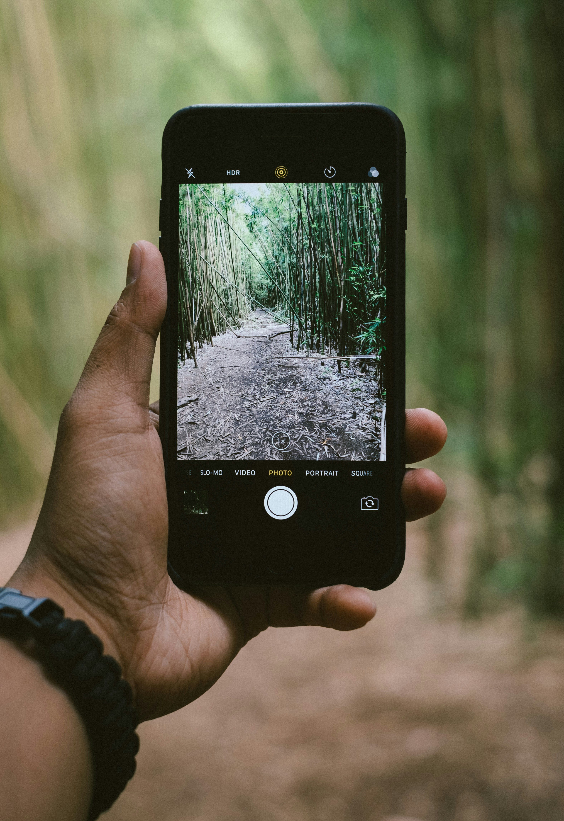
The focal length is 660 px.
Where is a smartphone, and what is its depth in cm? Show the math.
Location: (284, 343)
Endpoints: (284, 107), (284, 583)
Size in pixels = 583 − 107 = 476 px
Physical size ≈ 16.0 cm
Depth = focal length × physical size / size in pixels = 660 × 16.0 / 476 = 22.2 cm
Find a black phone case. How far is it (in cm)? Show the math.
Location: (395, 329)
Endpoints: (290, 106), (293, 582)
Size in pixels = √((293 − 290)² + (582 − 106)²) = 476 px
Physical size ≈ 15.9 cm
Depth = focal length × physical size / size in pixels = 660 × 15.9 / 476 = 22.0 cm
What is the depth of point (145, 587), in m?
0.20
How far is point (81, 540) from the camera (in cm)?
19.9
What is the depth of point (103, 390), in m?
0.21
